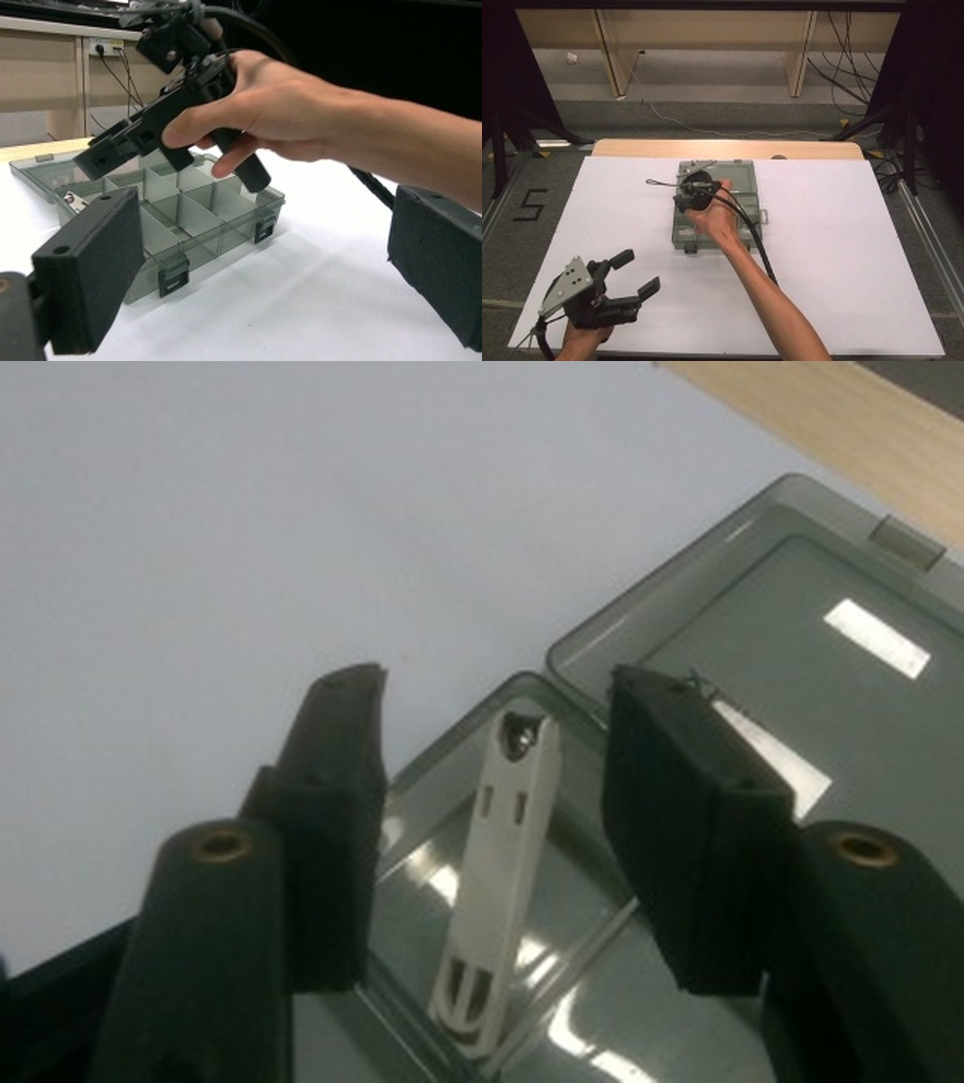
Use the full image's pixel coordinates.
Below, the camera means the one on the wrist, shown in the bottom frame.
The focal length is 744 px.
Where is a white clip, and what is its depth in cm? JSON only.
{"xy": [495, 886], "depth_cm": 15.4}
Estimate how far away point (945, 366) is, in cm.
130.9
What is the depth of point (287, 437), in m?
0.256
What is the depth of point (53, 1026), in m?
0.063
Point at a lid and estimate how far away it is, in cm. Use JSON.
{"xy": [867, 676], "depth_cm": 20.6}
